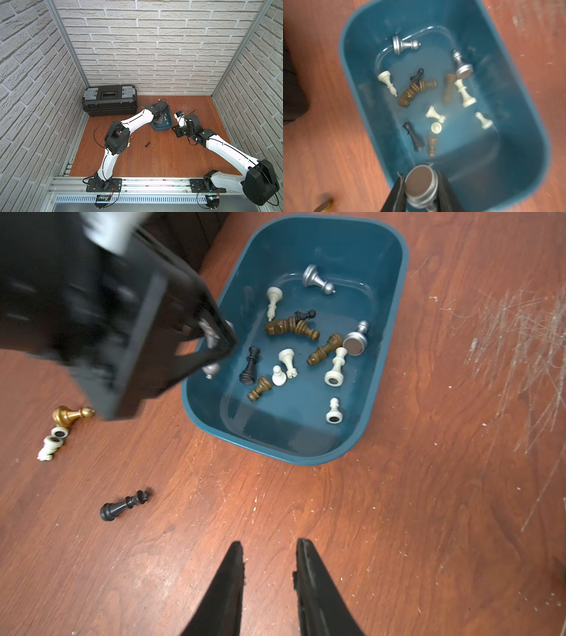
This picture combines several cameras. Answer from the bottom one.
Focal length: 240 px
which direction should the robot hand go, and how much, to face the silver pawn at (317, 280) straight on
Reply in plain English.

Approximately 4.9 centimeters to the right and 10.2 centimeters up.

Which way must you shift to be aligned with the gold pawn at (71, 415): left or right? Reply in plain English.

Left, no doubt.

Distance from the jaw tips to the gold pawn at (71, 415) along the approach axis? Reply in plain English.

The gold pawn at (71, 415): 20.1 centimeters.

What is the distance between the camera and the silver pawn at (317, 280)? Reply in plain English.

28.9 centimeters from the camera.

